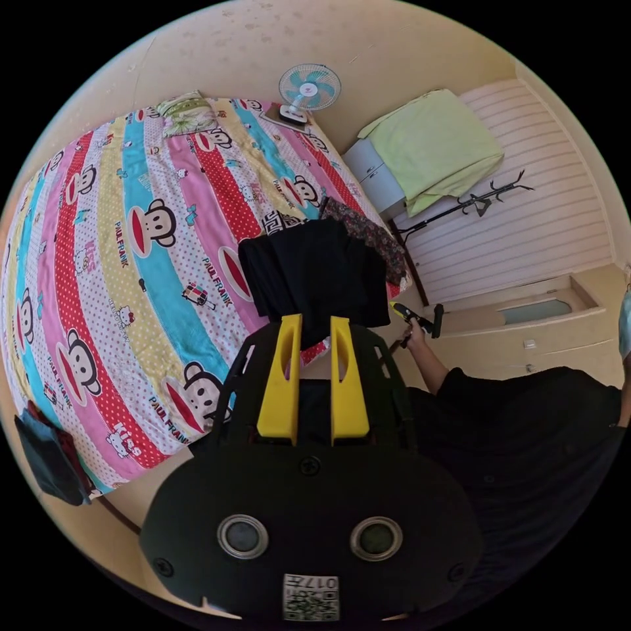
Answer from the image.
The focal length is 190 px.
The camera depth at the point at (196, 305) is 440 millimeters.
The point at (243, 262) is at a depth of 509 millimeters.
Along the camera's viewing axis, the point at (291, 488) is 40 millimeters out.
Straight-line distance, the point at (196, 305) to the point at (295, 173): 712 millimeters.
